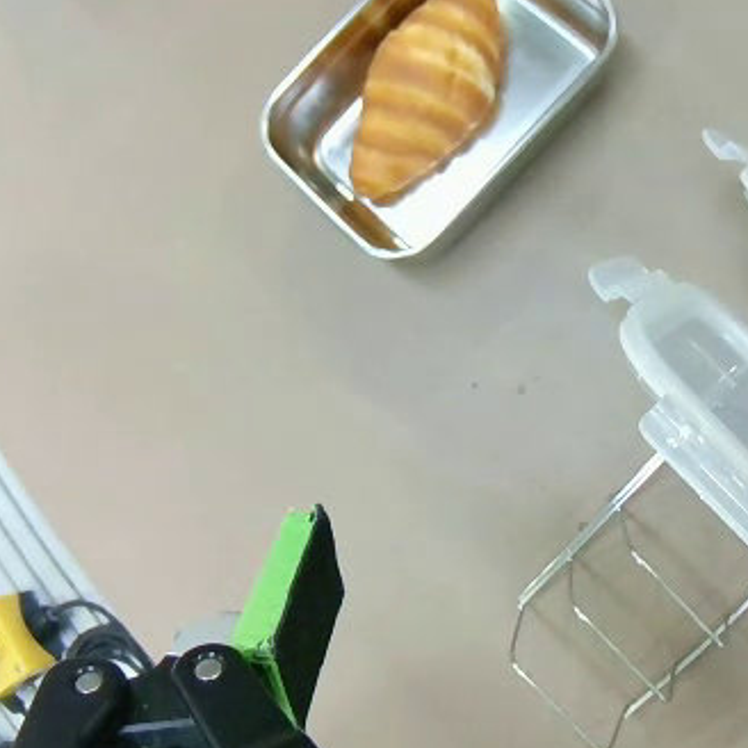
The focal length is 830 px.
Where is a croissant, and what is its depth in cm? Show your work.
Location: (436, 76)
Endpoints: (351, 165), (500, 17)
Size in the image = sqrt((500 - 351)**2 + (165 - 17)**2) = 210 px
Actual size ~ 11.9 cm
Distance = focal length * actual size / size in the image = 830 * 11.9 / 210 = 47.0 cm
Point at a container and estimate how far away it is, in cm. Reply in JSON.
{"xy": [557, 14], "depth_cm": 46.9}
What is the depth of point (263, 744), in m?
0.08
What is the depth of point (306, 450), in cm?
46.0
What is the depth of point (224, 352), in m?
0.48
